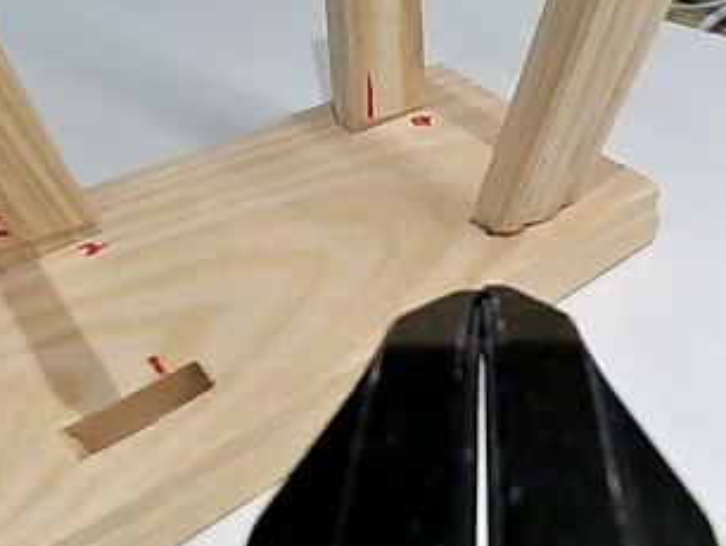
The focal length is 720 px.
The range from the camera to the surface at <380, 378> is 0.077 m.
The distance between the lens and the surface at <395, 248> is 0.233 m.
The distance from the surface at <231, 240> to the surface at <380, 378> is 0.175 m.
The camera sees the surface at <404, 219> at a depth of 0.243 m.
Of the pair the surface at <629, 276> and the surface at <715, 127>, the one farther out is the surface at <715, 127>.
